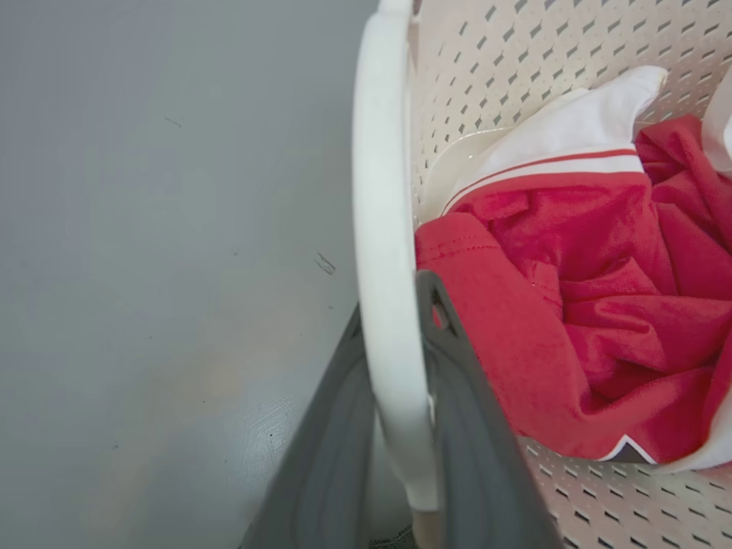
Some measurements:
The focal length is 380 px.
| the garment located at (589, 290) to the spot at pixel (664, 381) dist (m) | 0.049 |
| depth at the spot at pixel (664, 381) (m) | 0.151 |
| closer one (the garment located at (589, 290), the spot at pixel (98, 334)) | garment located at (589, 290) |
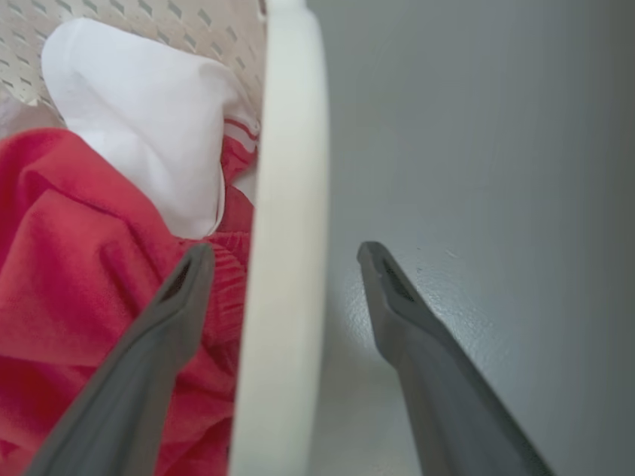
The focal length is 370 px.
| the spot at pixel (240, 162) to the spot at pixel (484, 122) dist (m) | 0.137 |
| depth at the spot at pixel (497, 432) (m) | 0.062 |
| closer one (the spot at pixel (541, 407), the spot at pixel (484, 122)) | spot at pixel (541, 407) |
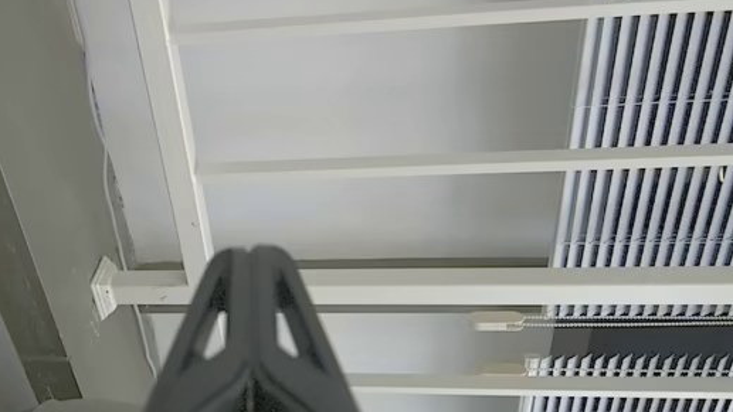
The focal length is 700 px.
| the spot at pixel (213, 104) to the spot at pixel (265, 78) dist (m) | 0.093 |
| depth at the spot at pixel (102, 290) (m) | 0.970 |
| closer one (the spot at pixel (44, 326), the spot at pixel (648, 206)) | spot at pixel (44, 326) |
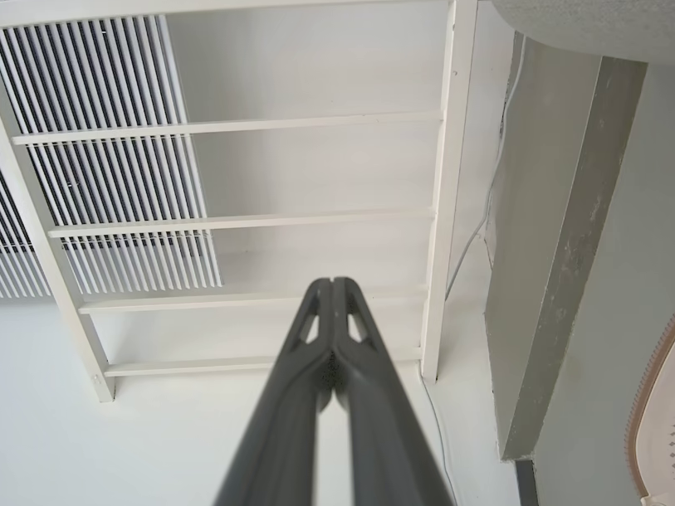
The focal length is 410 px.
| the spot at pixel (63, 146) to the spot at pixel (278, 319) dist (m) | 0.619 |
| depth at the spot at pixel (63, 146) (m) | 0.756 |
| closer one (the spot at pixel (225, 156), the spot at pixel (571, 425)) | spot at pixel (571, 425) |
